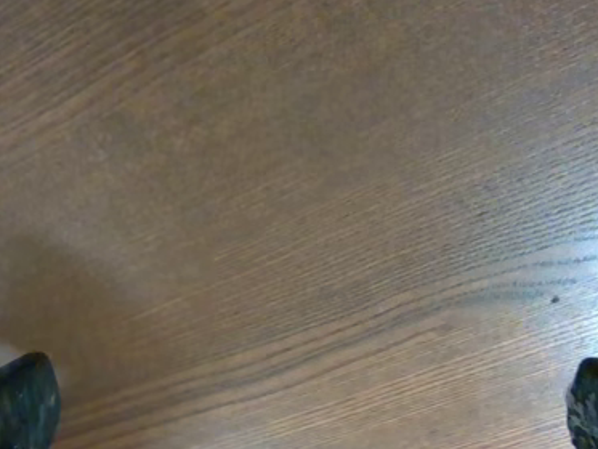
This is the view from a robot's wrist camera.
Prompt: I want to know how far the spot at (533, 231) is from the camera. Use cm. Number only.
Response: 23.7

Prompt: I want to know how far the spot at (391, 319) is from the camera. Use cm. Number only.
Response: 26.2

Prompt: I want to know how far the spot at (159, 377) is from the camera. Use cm. Number only.
Response: 29.4

Prompt: I want to know how far the spot at (525, 188) is from the camera. Use cm. Number only.
Response: 23.1

Prompt: I want to know how far the spot at (230, 183) is from the camera. Use cm. Number only.
Response: 25.1

Prompt: I want to know how far the spot at (186, 85) is from the camera. Use cm. Number only.
Response: 23.9

Prompt: what is distance of the spot at (299, 76) to the camera
Use cm. Number only.
Response: 23.0

